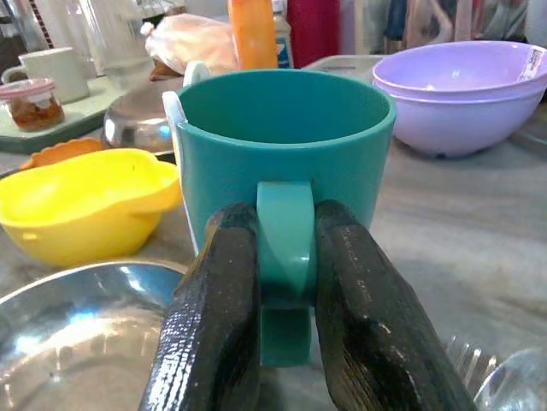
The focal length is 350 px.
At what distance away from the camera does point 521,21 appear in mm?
392

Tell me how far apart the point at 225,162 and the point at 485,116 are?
221mm

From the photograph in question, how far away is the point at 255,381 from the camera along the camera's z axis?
6.5 cm

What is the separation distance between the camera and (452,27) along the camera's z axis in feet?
1.159

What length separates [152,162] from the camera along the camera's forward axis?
0.253 metres

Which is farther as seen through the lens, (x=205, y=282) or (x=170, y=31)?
(x=170, y=31)

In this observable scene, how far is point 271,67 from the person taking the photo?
39.6 cm

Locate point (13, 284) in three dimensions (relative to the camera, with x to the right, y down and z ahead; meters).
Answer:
(-0.173, 0.055, 0.226)

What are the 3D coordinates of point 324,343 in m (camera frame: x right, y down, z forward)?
(0.010, 0.029, 0.071)

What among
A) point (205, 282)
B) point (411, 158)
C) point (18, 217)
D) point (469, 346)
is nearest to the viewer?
point (205, 282)

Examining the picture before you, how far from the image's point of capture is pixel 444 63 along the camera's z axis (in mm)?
310

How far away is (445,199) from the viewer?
244mm

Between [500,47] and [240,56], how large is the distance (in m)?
0.254

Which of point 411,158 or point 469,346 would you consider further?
point 411,158

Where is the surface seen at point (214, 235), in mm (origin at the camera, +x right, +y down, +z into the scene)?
(-13, 7, 74)

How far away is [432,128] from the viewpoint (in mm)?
261

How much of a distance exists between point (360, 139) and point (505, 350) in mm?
121

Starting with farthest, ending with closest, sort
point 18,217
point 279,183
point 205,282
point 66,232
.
point 18,217 → point 66,232 → point 279,183 → point 205,282

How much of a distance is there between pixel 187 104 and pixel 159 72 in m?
0.414

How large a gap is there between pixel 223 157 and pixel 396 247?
15.5 centimetres

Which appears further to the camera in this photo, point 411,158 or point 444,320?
point 411,158

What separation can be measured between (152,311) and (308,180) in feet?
0.419

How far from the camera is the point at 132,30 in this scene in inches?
24.23
